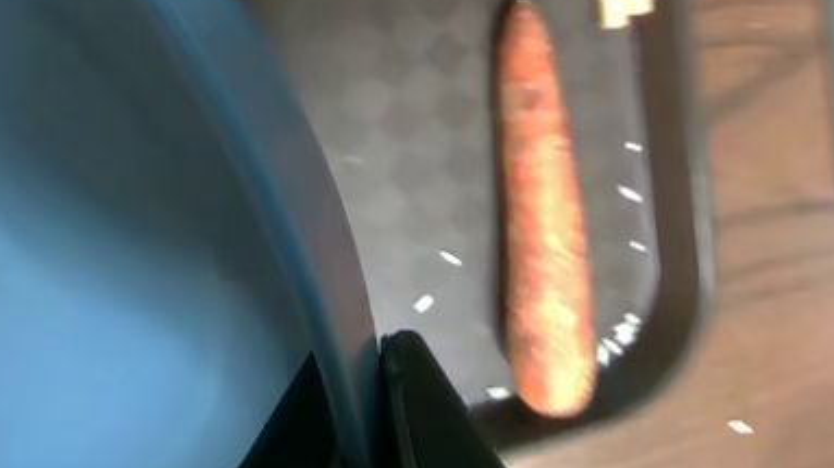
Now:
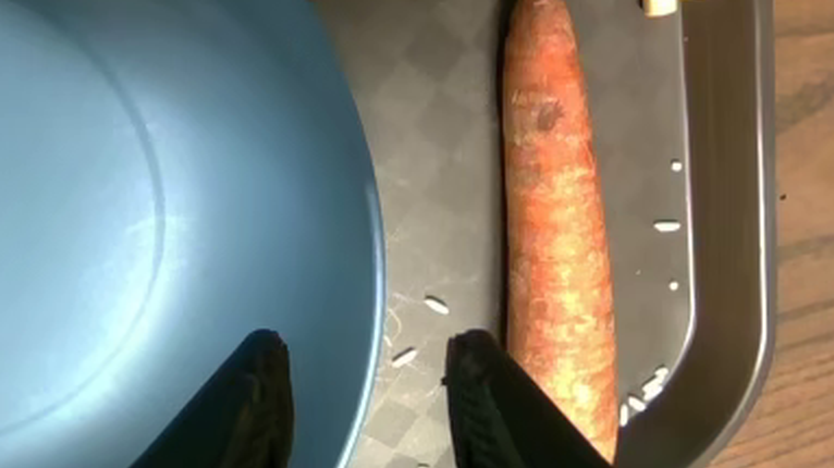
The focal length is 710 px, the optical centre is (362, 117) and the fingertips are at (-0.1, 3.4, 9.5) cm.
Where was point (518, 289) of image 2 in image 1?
[513, 236]
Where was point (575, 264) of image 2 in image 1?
[556, 211]
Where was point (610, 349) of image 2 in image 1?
[587, 283]
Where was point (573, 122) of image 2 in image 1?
[551, 103]
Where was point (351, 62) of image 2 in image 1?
[380, 61]
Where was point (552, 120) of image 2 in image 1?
[534, 101]
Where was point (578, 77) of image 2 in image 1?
[554, 70]
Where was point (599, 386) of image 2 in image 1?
[578, 309]
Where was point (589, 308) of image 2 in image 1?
[568, 246]
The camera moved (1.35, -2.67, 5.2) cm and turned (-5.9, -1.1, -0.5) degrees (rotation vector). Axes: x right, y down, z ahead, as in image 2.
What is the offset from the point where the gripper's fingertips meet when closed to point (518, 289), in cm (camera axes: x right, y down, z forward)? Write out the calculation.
Match in image 1: (513, 236)
Lens distortion: small
With the camera's turn undone = (513, 236) rotated by (5.9, 1.1, 0.5) degrees = (525, 164)
Disparity in y = 164 - 289 = -125 px
Pixels from centre = 164 - 117 = 47 px
Depth = (focal length * move down - pixels from centre * move ahead) / disparity = (710 * (-2.67) - 47 * 5.2) / (-125) = (-1895.7 - 244.4) / (-125) = -2140.1 / (-125) = 17.1 cm
Right of the camera = (x - centre x) * depth / focal length = (518 - 362) * 17.1 / 710 = 3.8 cm
Down from the camera = (y - centre y) * depth / focal length = (289 - 117) * 17.1 / 710 = 4.1 cm
Offset = (right, down, depth) - fingertips = (3.8, 4.1, 17.1) - (-0.1, 3.4, 9.5) = (3.9, 0.7, 7.6) cm
Would closing now pinch that exact spot? no
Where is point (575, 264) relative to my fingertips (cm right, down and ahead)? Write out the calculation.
Match in image 1: (556, 211)
Lens distortion: small
With the camera's turn undone = (556, 211) rotated by (5.9, 1.1, 0.5) degrees = (569, 139)
Disparity in y = 139 - 264 = -125 px
Pixels from centre = 139 - 117 = 22 px
Depth = (focal length * move down - pixels from centre * move ahead) / disparity = (710 * (-2.67) - 22 * 5.2) / (-125) = (-1895.7 - 114.4) / (-125) = -2010.1 / (-125) = 16.1 cm
Right of the camera = (x - centre x) * depth / focal length = (575 - 362) * 16.1 / 710 = 4.8 cm
Down from the camera = (y - centre y) * depth / focal length = (264 - 117) * 16.1 / 710 = 3.3 cm
Offset = (right, down, depth) - fingertips = (4.8, 3.3, 16.1) - (-0.1, 3.4, 9.5) = (4.9, -0.1, 6.6) cm
Would closing now pinch that exact spot? no
